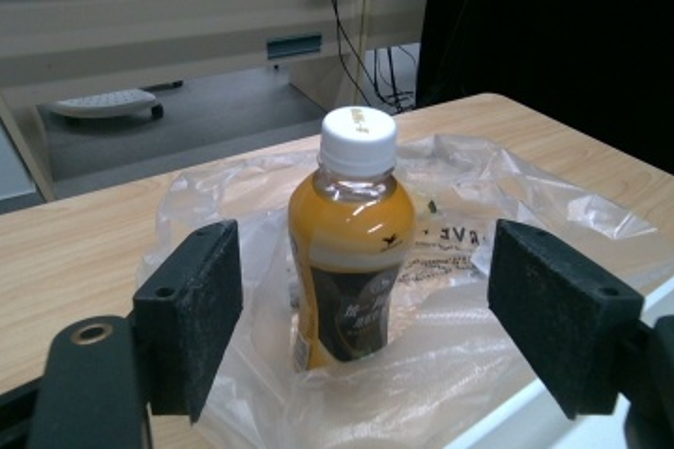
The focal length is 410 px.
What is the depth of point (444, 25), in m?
1.34
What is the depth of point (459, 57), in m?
1.35
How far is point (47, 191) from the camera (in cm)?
128.4
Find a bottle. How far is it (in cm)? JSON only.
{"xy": [349, 204], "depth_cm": 16.4}
